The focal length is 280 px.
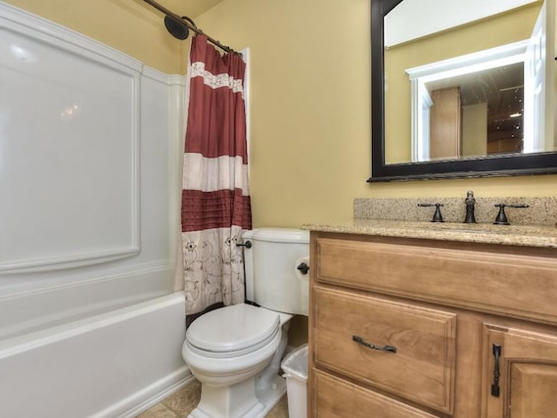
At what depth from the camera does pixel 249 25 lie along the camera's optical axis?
1.81m

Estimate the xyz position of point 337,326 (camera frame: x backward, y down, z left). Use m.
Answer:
(-0.90, 0.37, -0.18)

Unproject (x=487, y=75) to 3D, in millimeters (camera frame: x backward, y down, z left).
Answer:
(-1144, -529, -826)

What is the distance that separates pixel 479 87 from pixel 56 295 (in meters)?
2.26

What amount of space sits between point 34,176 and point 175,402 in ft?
4.45

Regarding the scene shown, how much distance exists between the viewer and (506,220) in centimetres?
103

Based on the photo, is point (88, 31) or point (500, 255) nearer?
point (500, 255)

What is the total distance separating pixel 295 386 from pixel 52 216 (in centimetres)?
151

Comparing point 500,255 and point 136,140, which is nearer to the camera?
point 500,255

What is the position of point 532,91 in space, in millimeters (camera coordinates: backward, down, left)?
(-1069, -434, -933)

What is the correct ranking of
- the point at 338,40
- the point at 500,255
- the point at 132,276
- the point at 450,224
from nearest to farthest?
1. the point at 500,255
2. the point at 450,224
3. the point at 338,40
4. the point at 132,276

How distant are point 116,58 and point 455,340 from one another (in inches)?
85.6

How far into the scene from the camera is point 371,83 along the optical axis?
1357 millimetres

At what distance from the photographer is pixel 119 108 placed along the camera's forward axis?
1.77 meters

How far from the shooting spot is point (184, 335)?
1.47 meters

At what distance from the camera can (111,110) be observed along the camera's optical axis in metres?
1.72

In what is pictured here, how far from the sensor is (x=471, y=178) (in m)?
1.15

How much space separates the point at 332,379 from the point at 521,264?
63 cm

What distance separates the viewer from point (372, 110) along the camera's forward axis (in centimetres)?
135

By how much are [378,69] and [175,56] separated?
64.3 inches

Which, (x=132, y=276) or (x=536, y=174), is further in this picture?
(x=132, y=276)

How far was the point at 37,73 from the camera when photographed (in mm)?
1425

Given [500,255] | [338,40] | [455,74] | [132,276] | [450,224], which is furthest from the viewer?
[132,276]
